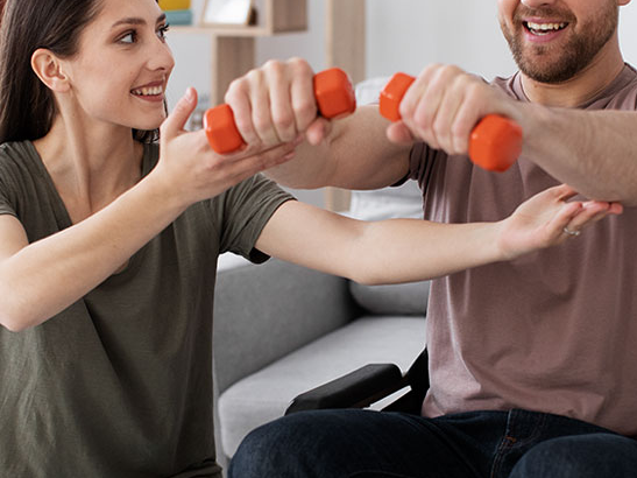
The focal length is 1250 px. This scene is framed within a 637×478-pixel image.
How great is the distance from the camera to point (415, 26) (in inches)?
147

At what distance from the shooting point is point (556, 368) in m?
1.47

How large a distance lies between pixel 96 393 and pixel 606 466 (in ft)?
1.88

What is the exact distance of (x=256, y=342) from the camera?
241 cm

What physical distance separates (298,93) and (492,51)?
8.19ft

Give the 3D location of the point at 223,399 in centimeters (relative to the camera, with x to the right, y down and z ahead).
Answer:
(-17, 29, 230)

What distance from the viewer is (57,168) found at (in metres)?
1.53

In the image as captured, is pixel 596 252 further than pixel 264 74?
Yes

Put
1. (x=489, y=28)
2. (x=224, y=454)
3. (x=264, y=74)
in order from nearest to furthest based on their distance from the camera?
(x=264, y=74)
(x=224, y=454)
(x=489, y=28)

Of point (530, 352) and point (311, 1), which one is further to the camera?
point (311, 1)

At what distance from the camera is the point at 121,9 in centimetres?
150

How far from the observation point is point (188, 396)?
1517 mm

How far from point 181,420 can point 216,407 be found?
2.77 feet

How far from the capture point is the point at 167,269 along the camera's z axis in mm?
1499

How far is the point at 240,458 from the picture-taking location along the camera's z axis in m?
1.38

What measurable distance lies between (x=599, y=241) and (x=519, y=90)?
27 cm

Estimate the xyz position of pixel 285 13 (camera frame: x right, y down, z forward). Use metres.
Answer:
(-0.10, -0.67, 3.70)

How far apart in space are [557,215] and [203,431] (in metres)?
0.53

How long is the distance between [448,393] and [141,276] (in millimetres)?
405

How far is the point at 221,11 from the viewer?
3.71 m

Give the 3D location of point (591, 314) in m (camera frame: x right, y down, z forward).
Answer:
(0.32, 0.09, 1.46)

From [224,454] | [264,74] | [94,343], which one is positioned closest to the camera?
[264,74]

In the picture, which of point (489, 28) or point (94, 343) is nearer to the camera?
point (94, 343)
